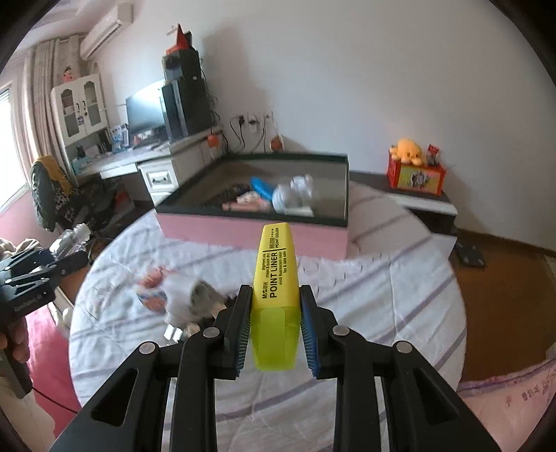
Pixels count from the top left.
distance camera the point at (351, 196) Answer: Roughly 13.8 inches from the viewpoint.
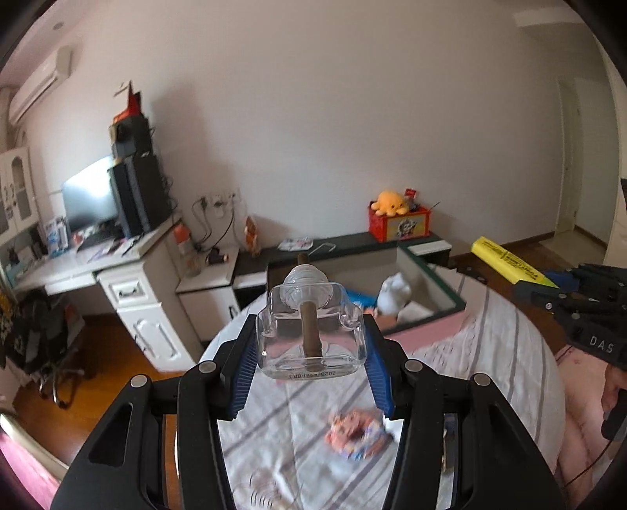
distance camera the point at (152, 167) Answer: Roughly 37.7 inches from the viewpoint.
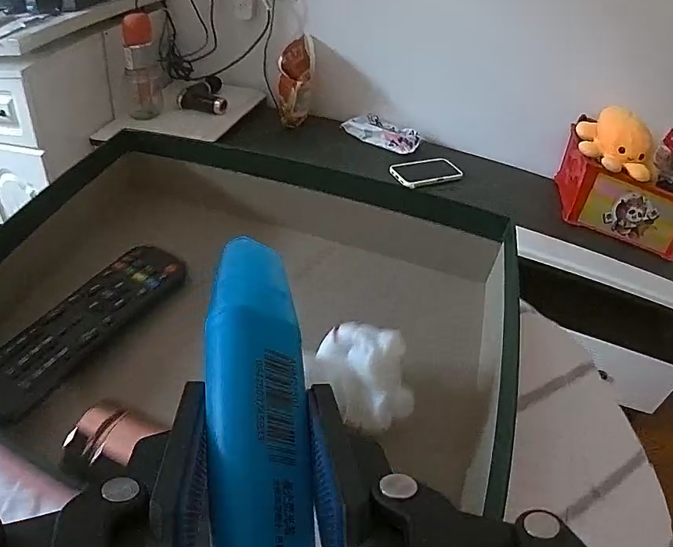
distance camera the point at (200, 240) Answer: Roughly 12.1 inches from the viewpoint.
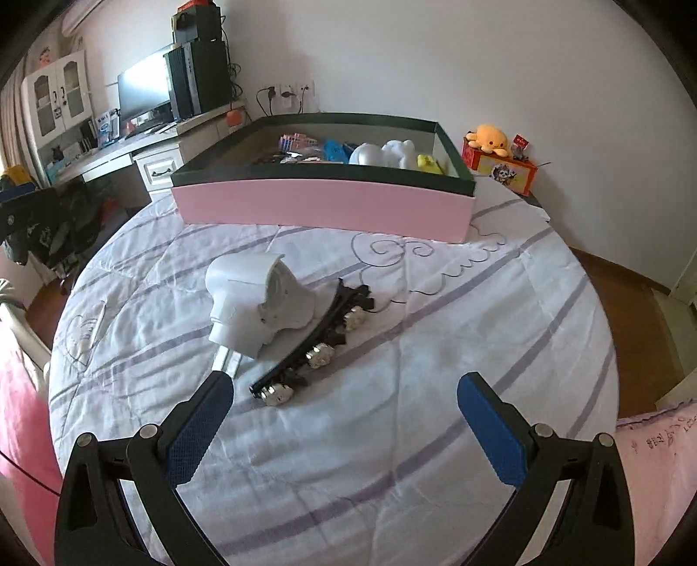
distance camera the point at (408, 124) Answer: Roughly 12.8 inches from the viewpoint.
